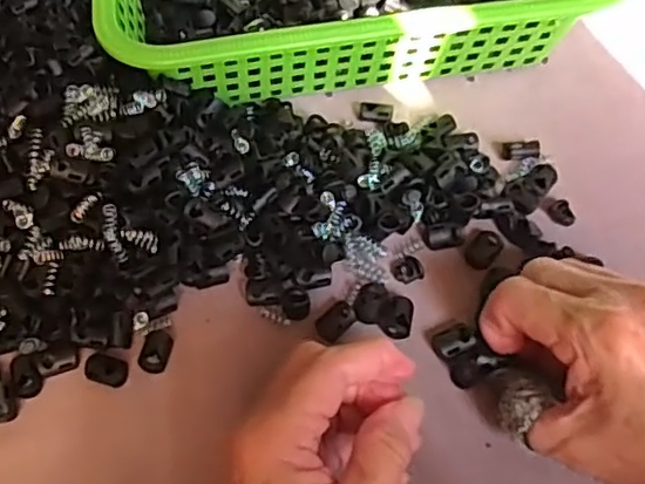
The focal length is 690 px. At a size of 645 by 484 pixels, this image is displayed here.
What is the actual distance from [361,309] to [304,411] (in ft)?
0.319

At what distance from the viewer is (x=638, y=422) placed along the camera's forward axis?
28.0 cm

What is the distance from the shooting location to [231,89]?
1.331 ft

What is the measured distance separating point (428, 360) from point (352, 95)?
175mm

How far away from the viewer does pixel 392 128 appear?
415 millimetres

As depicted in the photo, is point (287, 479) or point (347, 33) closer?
point (287, 479)

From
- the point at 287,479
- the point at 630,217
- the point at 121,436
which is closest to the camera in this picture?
the point at 287,479

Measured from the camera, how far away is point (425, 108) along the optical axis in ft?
1.434

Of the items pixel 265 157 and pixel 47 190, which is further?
pixel 265 157

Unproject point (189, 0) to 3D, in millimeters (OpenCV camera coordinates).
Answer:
(-80, -145, 400)

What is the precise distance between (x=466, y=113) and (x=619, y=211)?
102 mm

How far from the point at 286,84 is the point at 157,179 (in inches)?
4.19

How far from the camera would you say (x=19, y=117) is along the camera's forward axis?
14.09 inches

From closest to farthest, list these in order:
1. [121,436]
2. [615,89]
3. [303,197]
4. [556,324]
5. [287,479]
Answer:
[287,479], [556,324], [121,436], [303,197], [615,89]

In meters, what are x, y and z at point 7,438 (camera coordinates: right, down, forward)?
(-0.150, 0.094, 0.322)

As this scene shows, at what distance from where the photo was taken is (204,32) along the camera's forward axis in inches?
16.00

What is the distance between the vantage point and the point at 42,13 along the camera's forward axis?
0.403 meters

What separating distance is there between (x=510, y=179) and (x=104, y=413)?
254 millimetres

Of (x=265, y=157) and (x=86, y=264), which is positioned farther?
(x=265, y=157)

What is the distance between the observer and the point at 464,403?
345 millimetres

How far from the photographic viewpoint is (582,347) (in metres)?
0.284

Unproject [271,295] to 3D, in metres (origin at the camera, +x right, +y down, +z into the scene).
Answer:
(-0.027, 0.027, 0.358)
